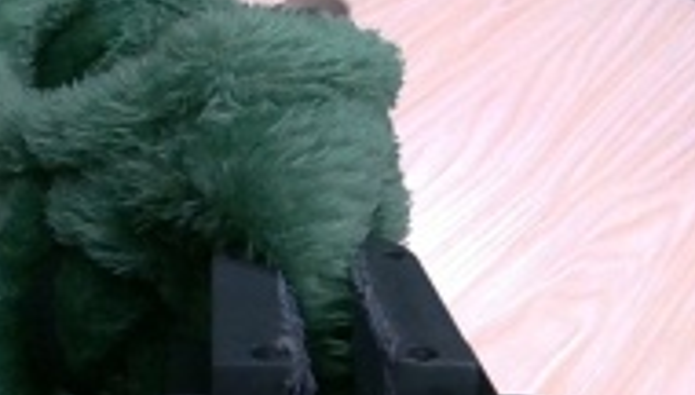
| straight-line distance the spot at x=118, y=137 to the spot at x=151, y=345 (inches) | 1.5 |
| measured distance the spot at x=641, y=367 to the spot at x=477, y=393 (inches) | 15.7 |
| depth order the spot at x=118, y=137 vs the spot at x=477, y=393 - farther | spot at x=118, y=137 |
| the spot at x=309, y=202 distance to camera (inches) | 4.0 |
